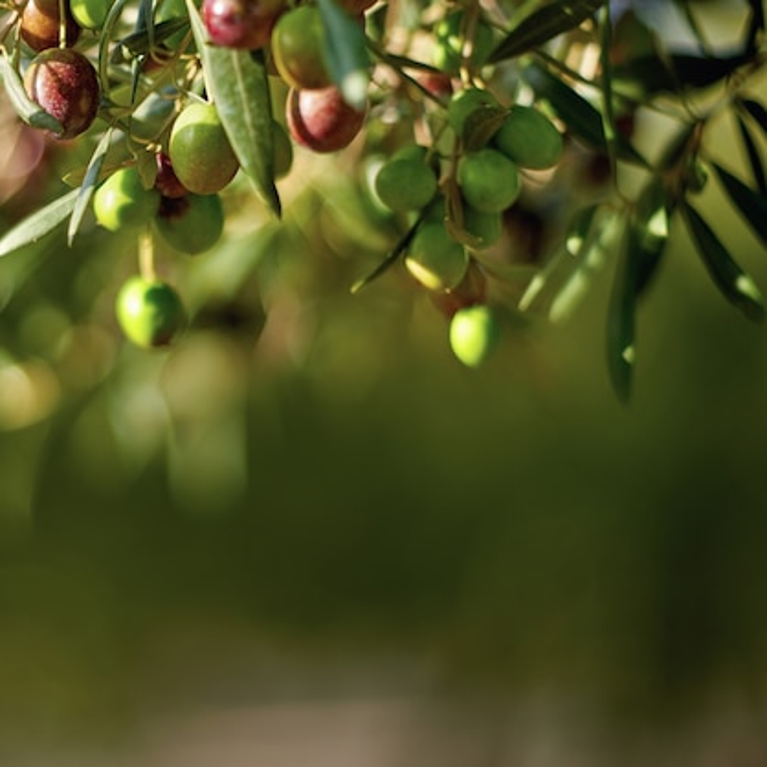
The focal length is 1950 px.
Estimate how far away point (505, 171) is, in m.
0.454
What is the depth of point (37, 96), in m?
0.440
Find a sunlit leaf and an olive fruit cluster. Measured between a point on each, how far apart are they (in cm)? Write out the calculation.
Sunlit leaf: pixel (624, 316), depth ≈ 51.4 cm
Olive fruit cluster: pixel (171, 226), depth ≈ 48.1 cm
Offset across the image ≈ 12.1 cm
Depth offset = 51.4 - 48.1 = 3.3 cm
Total distance = sqrt(offset across the image^2 + depth offset^2) = sqrt(12.1^2 + 3.3^2) = 12.5 cm
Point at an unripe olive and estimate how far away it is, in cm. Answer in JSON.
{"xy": [202, 149], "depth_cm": 42.3}
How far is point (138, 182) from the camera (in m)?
0.458
